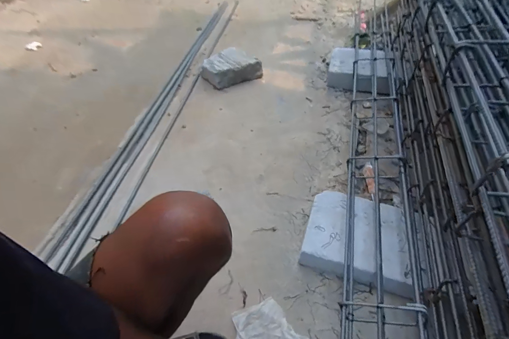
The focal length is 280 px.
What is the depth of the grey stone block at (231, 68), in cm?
118.0
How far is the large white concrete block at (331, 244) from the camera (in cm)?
70.0
